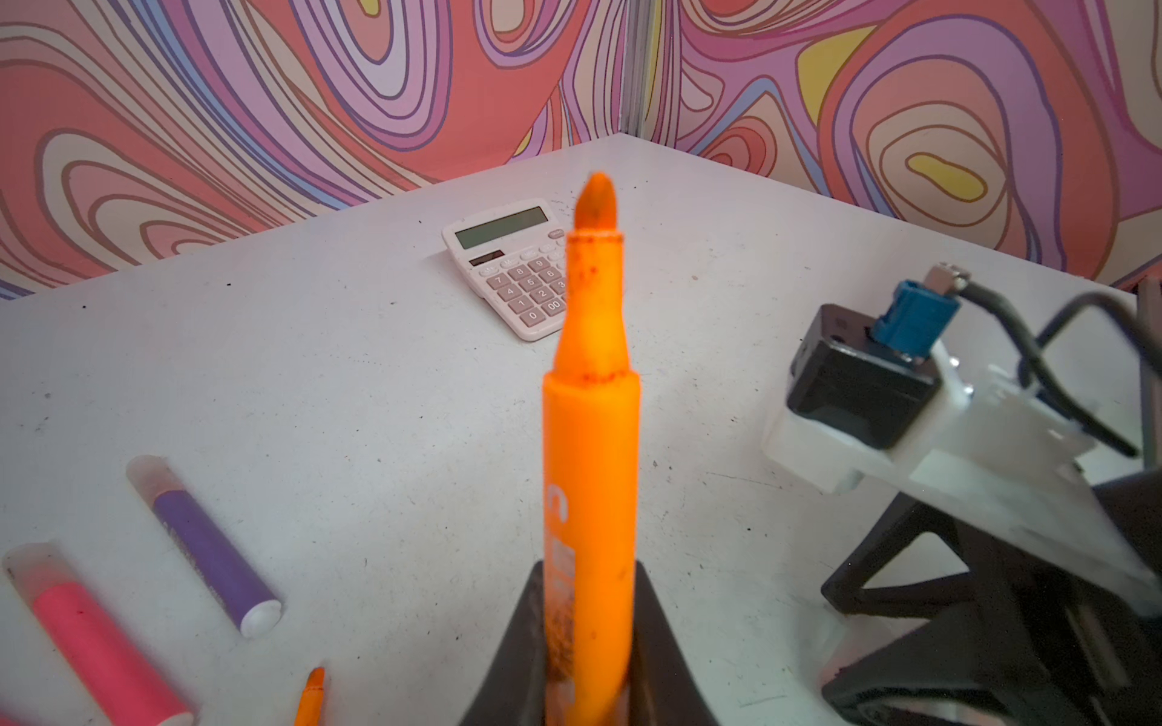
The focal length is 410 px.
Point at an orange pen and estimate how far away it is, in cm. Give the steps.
Pixel: (590, 382)
Edges: (544, 449), (637, 449)
Size in pixels = 637 - 544 = 93 px
True size ~ 1.3 cm
Depth = focal length * true size / size in pixels = 410 * 1.3 / 93 = 5.7 cm
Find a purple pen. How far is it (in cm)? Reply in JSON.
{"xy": [244, 596], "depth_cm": 18.1}
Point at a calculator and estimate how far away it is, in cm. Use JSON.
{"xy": [506, 245], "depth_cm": 38.7}
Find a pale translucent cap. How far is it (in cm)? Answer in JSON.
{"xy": [151, 477], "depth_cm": 22.2}
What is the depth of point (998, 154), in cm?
48.0
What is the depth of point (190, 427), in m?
0.260
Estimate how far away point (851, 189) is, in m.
0.602
